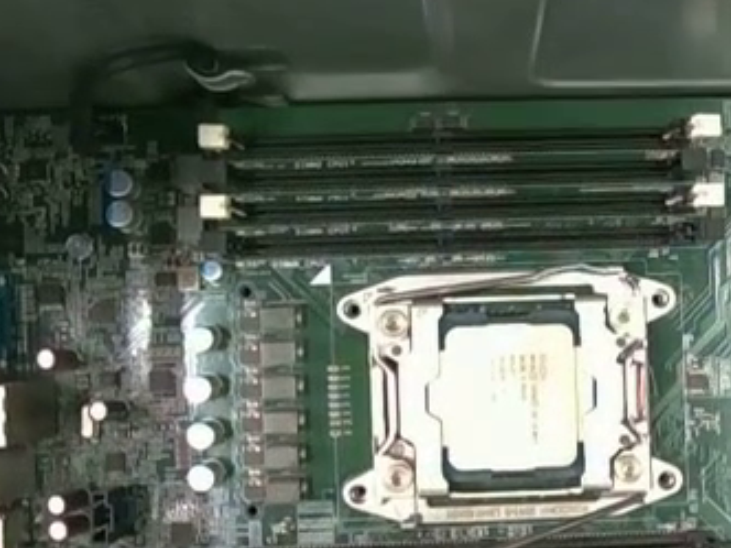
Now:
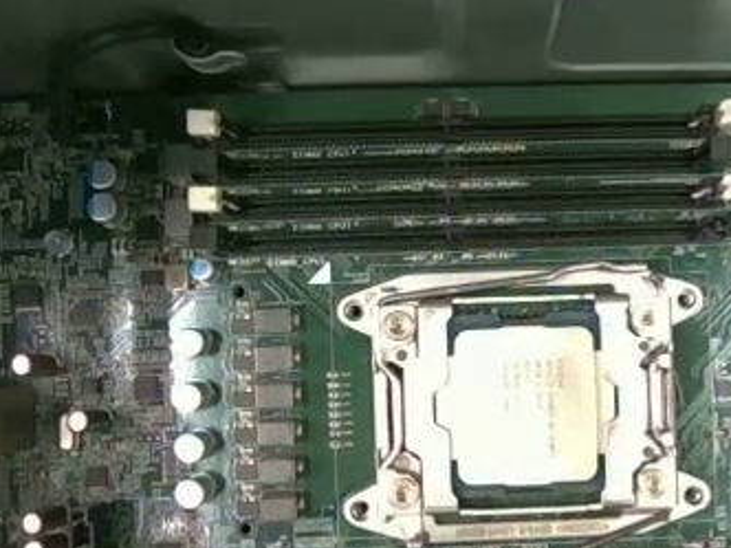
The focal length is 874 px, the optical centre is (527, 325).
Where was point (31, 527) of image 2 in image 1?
[56, 508]
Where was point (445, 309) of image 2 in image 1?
[437, 307]
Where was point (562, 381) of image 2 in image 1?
[544, 374]
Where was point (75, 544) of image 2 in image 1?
[96, 524]
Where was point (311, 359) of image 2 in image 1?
[313, 354]
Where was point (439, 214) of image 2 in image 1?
[431, 220]
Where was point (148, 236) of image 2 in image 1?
[162, 240]
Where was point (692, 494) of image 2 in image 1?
[665, 478]
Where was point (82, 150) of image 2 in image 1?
[101, 160]
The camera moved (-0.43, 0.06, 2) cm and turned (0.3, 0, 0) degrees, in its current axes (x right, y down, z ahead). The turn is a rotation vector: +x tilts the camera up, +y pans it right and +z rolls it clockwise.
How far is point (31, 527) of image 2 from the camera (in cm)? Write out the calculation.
Same point in image 1: (56, 508)
Lens distortion: small
Corrected for the turn = (56, 508) rotated by (-0.3, 0, 0) degrees = (55, 513)
Parallax in x = 55 − 31 = 24 px
Pixels from centre = 55 − 527 = -472 px
Depth = (focal length × move right − pixels from centre × move ahead) / parallax = (874 × (-0.43) − (-472) × 2) / 24 = (-375.82 − (-944)) / 24 = 568.18 / 24 = 23.7 cm
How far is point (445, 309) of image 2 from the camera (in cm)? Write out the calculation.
Same point in image 1: (437, 307)
Lens distortion: small
Corrected for the turn = (437, 307) rotated by (-0.3, 0, 0) degrees = (437, 312)
Parallax in x = 437 − 445 = -8 px, too small to triangulate
Depth ≈ 24.1 cm
